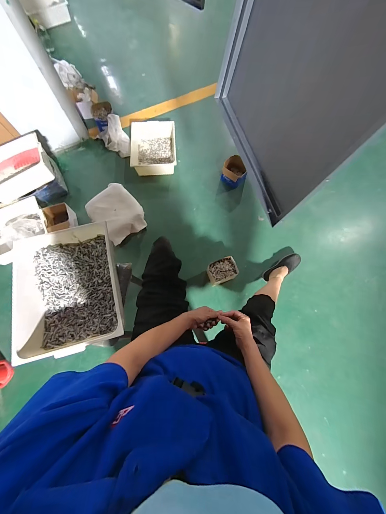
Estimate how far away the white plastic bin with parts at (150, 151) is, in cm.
135.8
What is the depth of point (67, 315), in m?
0.568
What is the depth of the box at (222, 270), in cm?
110.2
